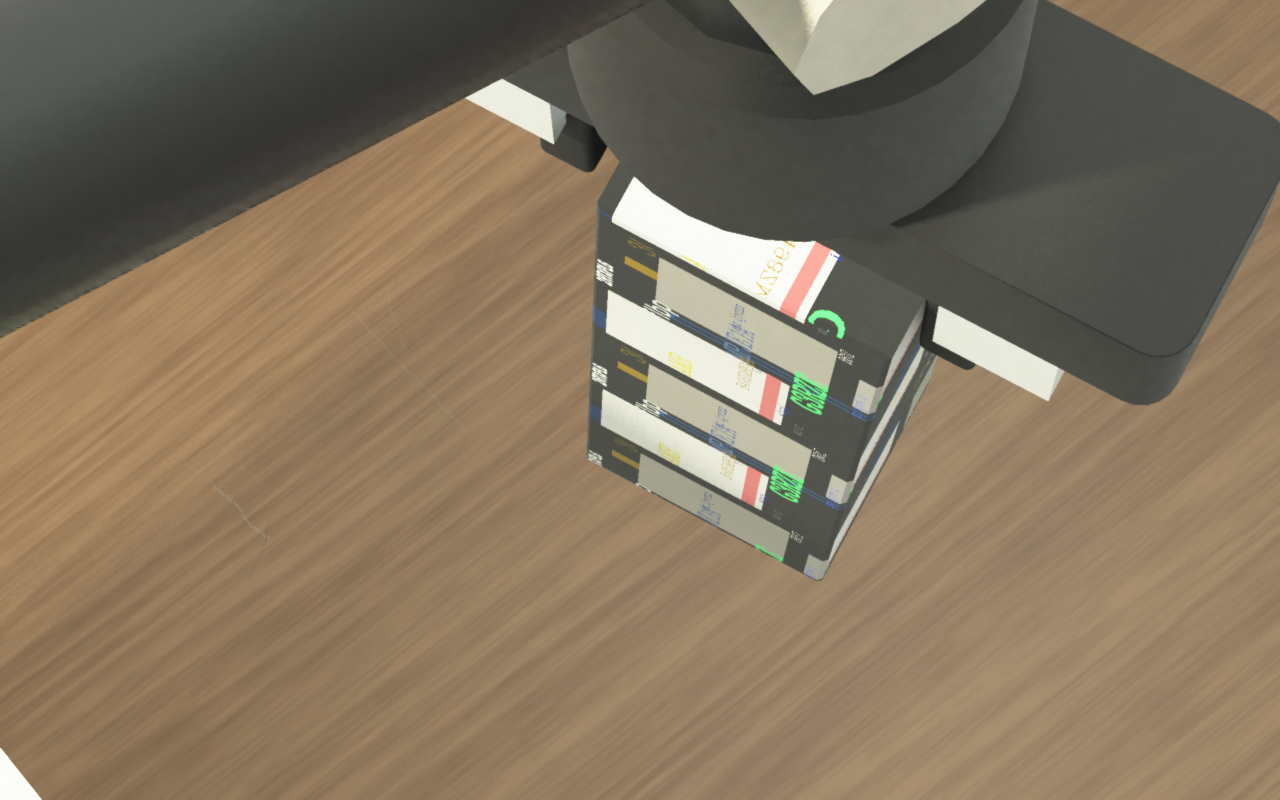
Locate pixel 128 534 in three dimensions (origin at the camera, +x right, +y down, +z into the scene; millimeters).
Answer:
(-193, 51, 2048)

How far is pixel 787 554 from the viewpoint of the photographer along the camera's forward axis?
93.2cm

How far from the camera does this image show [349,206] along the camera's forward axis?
207.9 cm

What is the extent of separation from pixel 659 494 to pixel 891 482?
3.659ft

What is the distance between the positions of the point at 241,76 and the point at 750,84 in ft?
0.50

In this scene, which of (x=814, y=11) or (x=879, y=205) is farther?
(x=879, y=205)

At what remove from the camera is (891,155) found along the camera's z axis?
652 mm

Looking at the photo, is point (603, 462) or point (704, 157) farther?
point (603, 462)

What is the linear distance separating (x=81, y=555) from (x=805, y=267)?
1314 millimetres

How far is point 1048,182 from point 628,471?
0.25 metres

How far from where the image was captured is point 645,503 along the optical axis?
2050mm

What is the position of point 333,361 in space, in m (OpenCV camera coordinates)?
(-0.117, -0.015, 2.064)

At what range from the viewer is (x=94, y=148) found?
0.47 meters

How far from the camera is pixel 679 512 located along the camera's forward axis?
6.724 ft

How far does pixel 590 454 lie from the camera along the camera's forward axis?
36.98 inches

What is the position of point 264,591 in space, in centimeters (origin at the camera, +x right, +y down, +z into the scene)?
(-14.2, 7.2, 204.2)

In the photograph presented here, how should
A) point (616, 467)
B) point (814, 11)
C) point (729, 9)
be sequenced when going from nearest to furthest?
point (814, 11) → point (729, 9) → point (616, 467)

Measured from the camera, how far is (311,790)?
202.3 cm

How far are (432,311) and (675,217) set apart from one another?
1.32m

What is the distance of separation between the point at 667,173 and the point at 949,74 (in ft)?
0.18

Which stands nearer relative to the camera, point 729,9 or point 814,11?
point 814,11

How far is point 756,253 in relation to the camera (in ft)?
2.48

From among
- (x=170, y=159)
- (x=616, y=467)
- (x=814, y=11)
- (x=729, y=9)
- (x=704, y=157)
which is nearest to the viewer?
(x=170, y=159)
